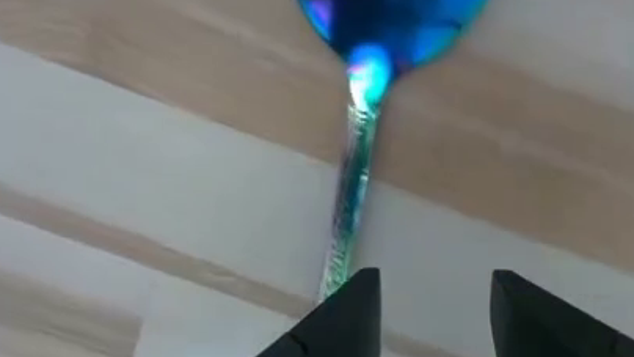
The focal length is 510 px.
The spot at pixel [377, 205] — depth, in mm? No need to be exact.

From where the picture was taken, the spot at pixel [377, 205] is about 121 mm away.

Is it more than 270 mm from the camera to the spot at pixel [433, 268]? Write 1 for yes and 0 for no.

0

Given 300 mm, is the spot at pixel [466, 257] nearer the camera than that? Write 1 for yes and 0 for no.

1

what's the real distance the spot at pixel [626, 326] to the spot at pixel [506, 98]
Use mm. No need to be exact.

The 3D distance between the spot at pixel [626, 326] and the spot at pixel [506, 98] comes to 66 mm.

Report the depth value at the spot at pixel [626, 326]. Use mm. No need to be exact.

The z-distance from the camera to the spot at pixel [626, 326] is 116 mm.

What is the Euclidean distance between the spot at pixel [101, 153] and the spot at pixel [7, 109], in mm? No need to be exact.

Measured point to point, the spot at pixel [101, 153] and the spot at pixel [7, 109] are 24 mm apart.

